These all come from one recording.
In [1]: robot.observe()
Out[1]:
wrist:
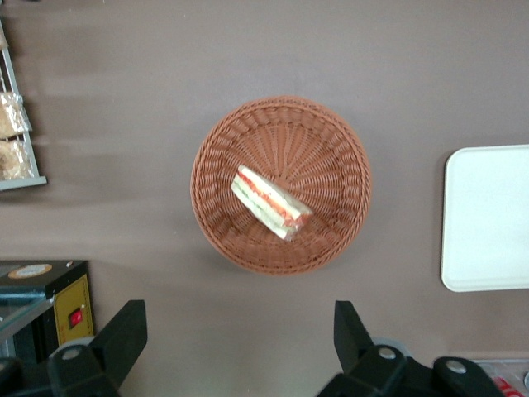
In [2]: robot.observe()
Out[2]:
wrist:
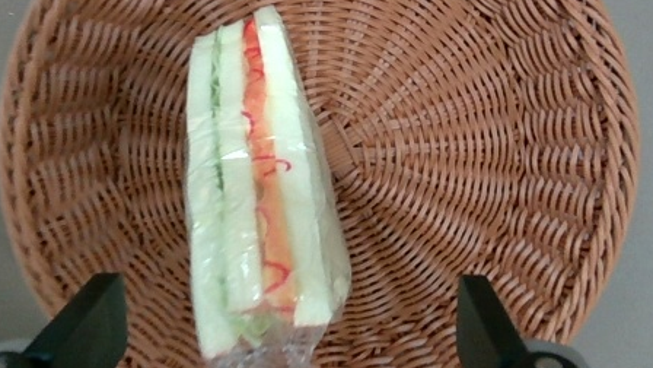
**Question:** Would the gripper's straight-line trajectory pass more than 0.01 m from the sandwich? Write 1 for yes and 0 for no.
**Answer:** 1

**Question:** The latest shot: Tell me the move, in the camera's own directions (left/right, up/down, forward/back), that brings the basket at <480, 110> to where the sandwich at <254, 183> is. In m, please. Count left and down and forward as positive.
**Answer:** (0.106, 0.027, -0.080)

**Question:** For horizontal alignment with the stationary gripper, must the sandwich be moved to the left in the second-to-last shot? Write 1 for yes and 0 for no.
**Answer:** 1

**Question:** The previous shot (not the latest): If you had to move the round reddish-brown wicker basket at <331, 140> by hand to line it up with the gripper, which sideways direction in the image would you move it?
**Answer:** left

